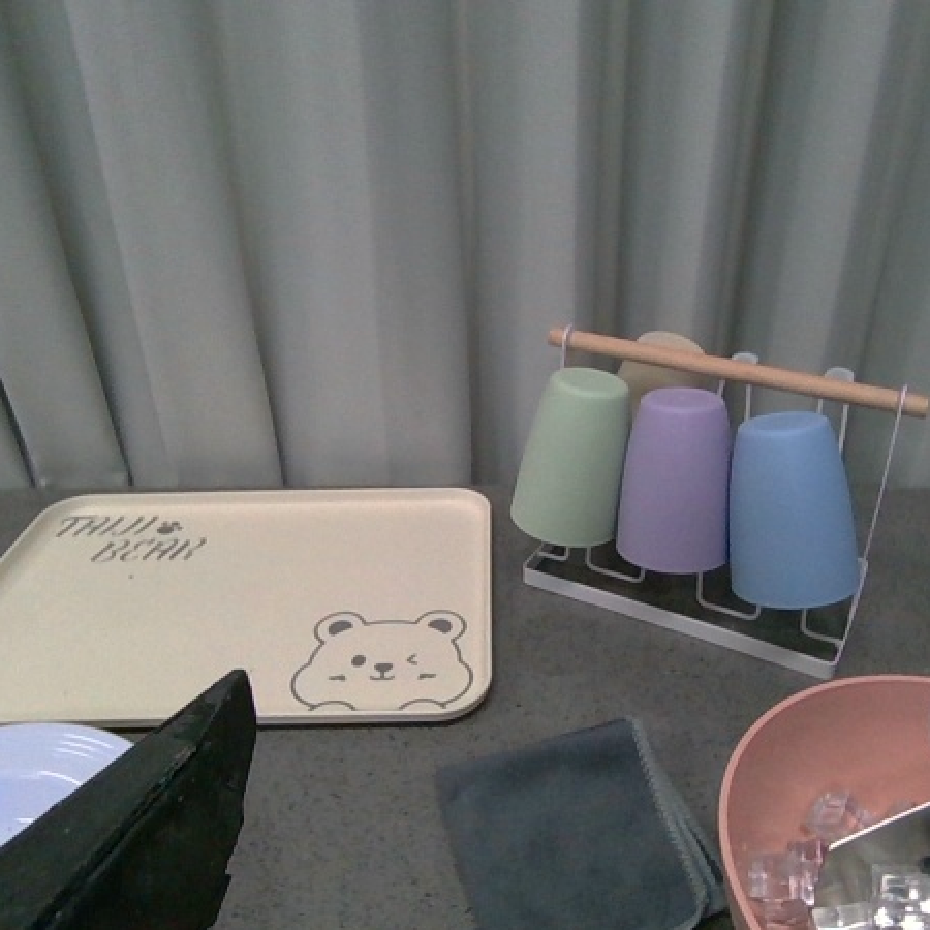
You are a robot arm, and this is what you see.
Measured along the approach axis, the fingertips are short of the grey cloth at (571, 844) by 20.1cm.
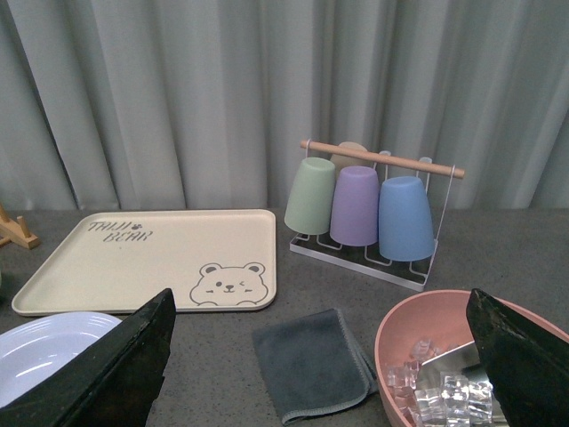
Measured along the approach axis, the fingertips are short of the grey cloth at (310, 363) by 20.1cm.
